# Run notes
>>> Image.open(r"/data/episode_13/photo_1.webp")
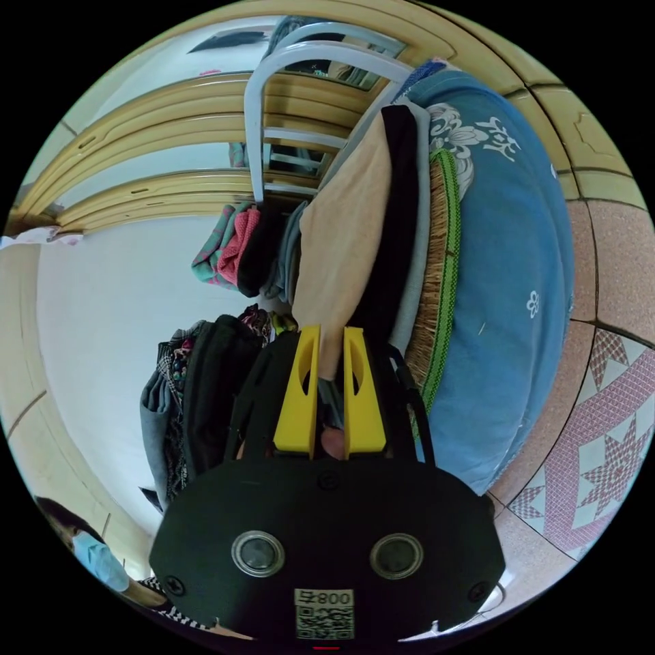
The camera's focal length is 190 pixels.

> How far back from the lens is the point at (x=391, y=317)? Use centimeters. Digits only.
20.7
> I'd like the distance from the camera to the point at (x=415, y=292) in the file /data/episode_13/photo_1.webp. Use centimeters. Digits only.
19.3
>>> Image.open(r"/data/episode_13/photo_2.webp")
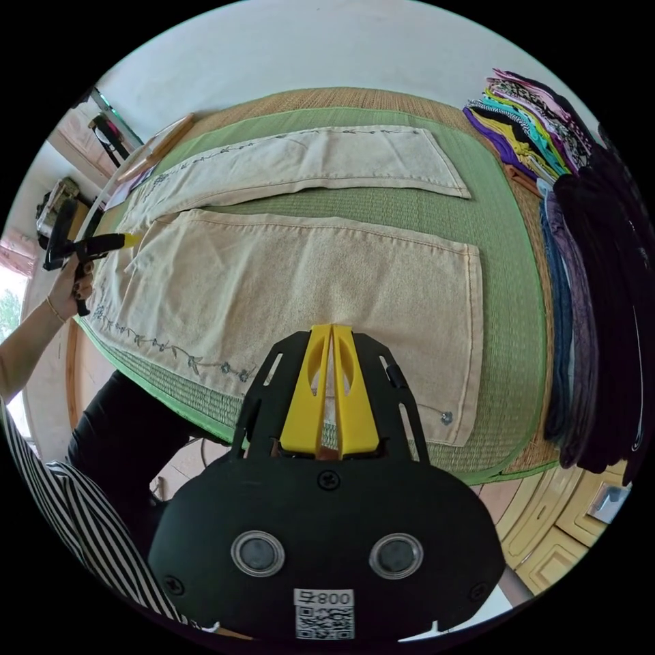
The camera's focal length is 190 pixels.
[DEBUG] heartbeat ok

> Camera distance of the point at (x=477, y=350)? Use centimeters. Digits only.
17.7
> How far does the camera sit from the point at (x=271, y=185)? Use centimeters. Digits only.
27.0
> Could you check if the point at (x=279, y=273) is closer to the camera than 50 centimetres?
Yes.
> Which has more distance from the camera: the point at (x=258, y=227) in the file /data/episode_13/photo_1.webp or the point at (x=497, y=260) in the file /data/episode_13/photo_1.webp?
point at (x=258, y=227) in the file /data/episode_13/photo_1.webp
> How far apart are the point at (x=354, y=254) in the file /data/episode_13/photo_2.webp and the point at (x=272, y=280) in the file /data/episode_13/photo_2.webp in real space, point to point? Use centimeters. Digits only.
10.4
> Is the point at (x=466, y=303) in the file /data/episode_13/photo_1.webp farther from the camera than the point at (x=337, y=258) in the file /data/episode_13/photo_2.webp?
No.
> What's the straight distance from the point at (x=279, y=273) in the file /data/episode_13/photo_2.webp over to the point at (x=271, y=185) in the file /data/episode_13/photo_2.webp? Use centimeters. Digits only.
19.2
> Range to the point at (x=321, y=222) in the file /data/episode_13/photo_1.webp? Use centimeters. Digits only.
33.2
